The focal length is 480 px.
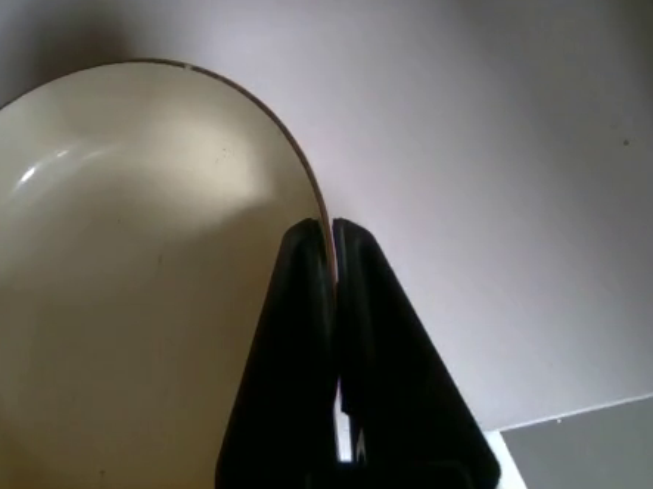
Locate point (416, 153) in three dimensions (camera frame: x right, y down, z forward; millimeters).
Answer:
(35, -35, 190)

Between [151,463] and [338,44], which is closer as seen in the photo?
[151,463]

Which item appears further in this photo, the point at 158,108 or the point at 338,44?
the point at 338,44

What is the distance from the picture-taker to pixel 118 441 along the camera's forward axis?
0.149 metres

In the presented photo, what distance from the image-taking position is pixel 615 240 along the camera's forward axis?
0.179m

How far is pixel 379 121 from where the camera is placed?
0.635 ft

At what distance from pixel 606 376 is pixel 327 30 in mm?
167

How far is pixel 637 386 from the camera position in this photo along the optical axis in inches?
6.63

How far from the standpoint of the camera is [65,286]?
0.162m

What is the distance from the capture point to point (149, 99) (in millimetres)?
152

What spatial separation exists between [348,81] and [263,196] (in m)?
0.075

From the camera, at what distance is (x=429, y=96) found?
0.195 meters

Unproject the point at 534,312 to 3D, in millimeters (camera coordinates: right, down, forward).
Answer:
(73, 24, 175)

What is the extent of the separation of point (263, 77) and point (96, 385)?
0.440ft

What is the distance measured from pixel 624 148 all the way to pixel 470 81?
0.199 feet

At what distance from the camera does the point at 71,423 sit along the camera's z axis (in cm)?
15.1

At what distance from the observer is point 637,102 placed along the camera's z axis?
18.6 cm

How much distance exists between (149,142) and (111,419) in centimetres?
9.2

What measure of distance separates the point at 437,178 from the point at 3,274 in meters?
0.160

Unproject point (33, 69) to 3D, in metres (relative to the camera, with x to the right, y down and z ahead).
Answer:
(-0.129, -0.077, 0.206)
